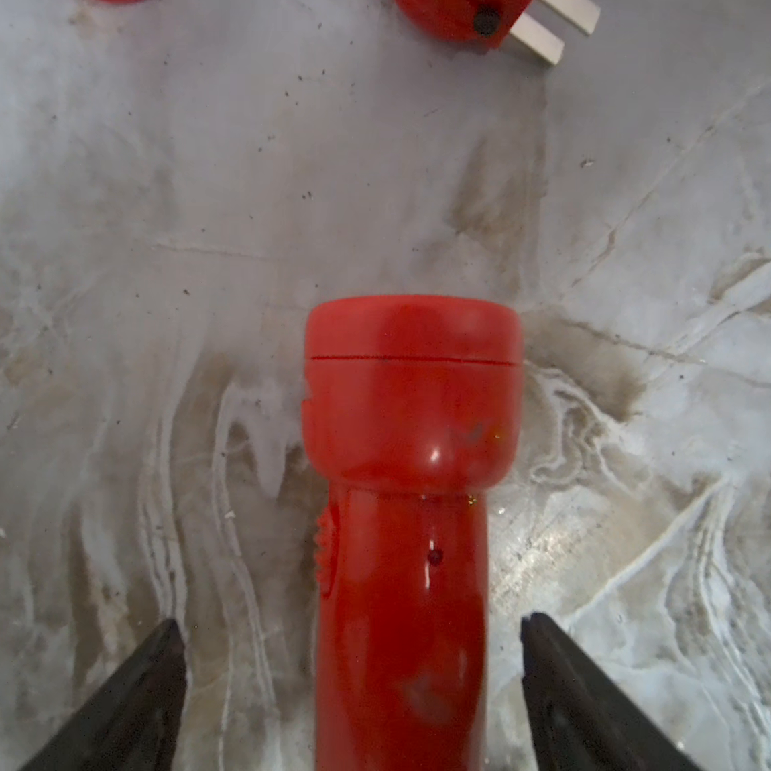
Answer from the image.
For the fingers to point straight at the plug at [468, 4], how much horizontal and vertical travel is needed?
right by 28 millimeters; up by 116 millimeters

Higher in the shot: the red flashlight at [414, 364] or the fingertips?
the red flashlight at [414, 364]

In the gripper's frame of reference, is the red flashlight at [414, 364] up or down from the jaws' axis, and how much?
up by 56 millimeters

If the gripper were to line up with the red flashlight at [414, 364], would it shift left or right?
right

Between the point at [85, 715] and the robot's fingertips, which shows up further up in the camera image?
the robot's fingertips

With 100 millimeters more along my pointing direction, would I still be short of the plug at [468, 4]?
no

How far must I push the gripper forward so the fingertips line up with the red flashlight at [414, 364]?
8 millimeters

